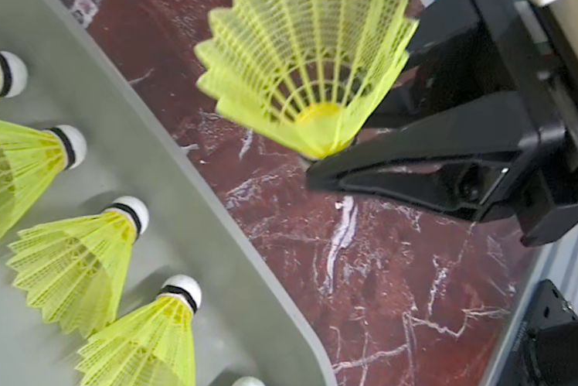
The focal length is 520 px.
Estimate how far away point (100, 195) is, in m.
0.333
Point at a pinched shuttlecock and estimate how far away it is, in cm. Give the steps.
Pixel: (300, 56)
Opposite edges: (232, 8), (393, 84)
Size in pixels = √((393 − 232)² + (84 − 8)²) = 178 px
Real size ≈ 6.0 cm
Distance = focal length × real size ÷ size in pixels = 520 × 6.0 ÷ 178 = 17.5 cm
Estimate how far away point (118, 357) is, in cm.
29.7
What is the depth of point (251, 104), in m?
0.177
